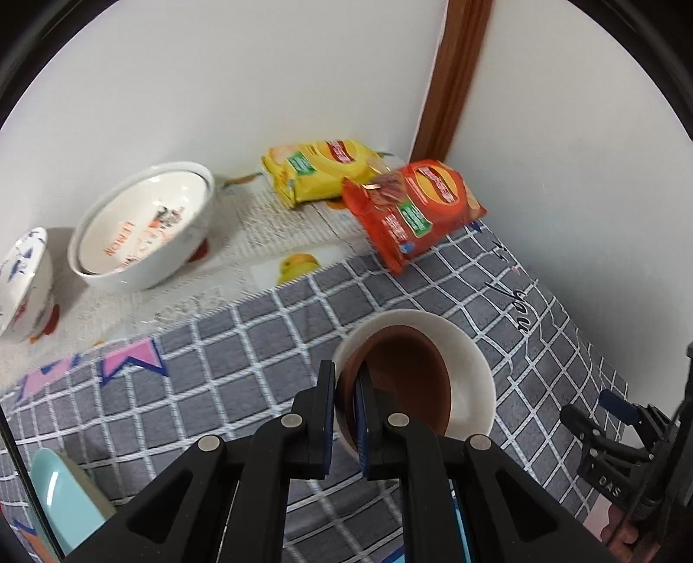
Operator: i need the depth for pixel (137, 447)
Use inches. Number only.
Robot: 6.0
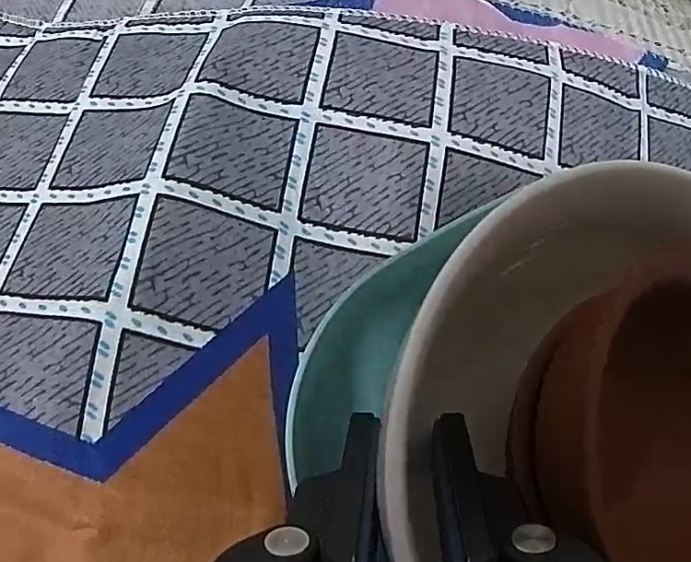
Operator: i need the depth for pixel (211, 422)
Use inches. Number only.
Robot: 5.4
